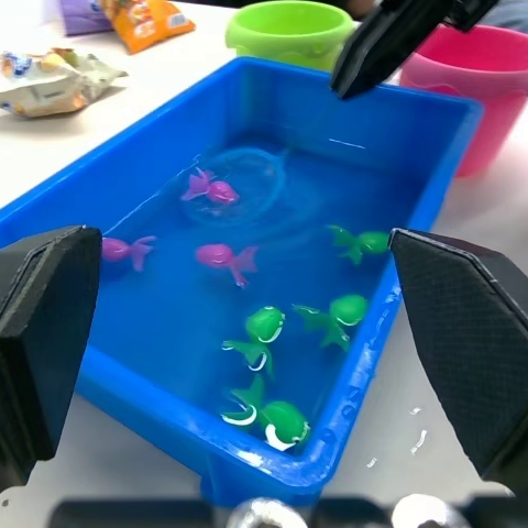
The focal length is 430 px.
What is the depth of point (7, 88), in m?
0.463
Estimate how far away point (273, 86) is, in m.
0.364
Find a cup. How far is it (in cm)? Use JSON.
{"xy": [271, 21], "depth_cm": 46.2}
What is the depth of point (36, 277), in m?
0.065
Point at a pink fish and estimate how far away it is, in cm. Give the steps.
Location: (217, 255)
Endpoints: (205, 264), (255, 267)
Size in pixels = √((255 - 205)² + (267 - 264)²) = 50 px
Actual size ≈ 3.2 cm
Distance = focal length · actual size / size in pixels = 430 · 3.2 / 50 = 27.5 cm
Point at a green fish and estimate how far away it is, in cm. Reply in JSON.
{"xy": [285, 426], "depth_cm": 19.1}
